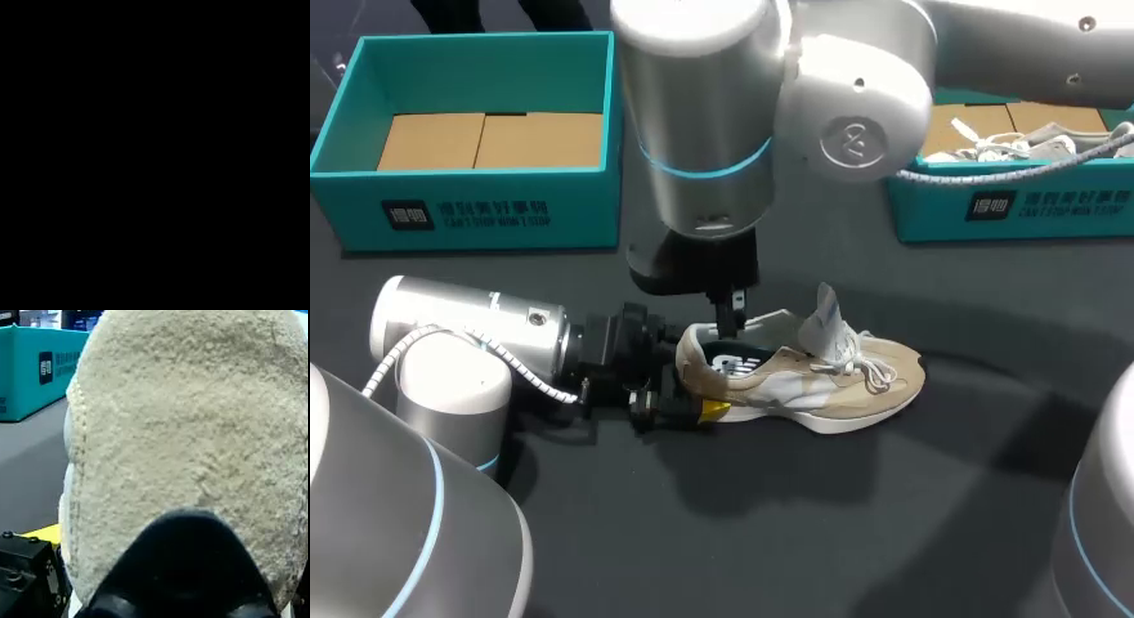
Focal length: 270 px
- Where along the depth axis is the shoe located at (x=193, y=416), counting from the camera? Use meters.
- Looks like 0.064 metres.
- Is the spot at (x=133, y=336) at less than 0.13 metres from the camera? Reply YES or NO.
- YES
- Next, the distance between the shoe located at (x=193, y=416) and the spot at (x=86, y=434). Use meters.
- Roughly 0.028 metres.
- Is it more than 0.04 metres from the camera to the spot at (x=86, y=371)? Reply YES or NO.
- YES
